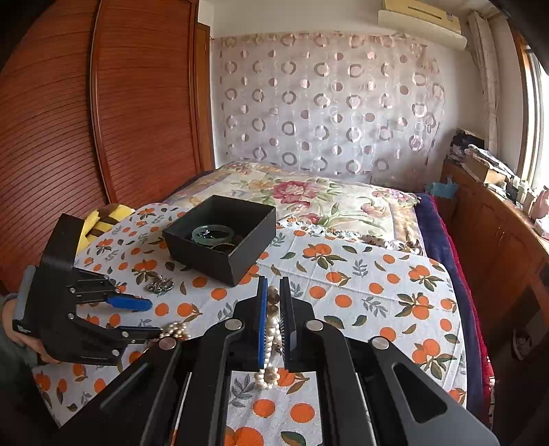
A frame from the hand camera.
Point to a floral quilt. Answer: (309, 196)
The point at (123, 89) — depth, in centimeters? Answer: 62.8 cm
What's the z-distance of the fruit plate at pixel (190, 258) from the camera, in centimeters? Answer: There isn't a fruit plate in this view.
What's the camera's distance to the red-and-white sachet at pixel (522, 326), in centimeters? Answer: I can't spot any red-and-white sachet.
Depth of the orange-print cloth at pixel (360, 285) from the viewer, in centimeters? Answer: 26.0 cm
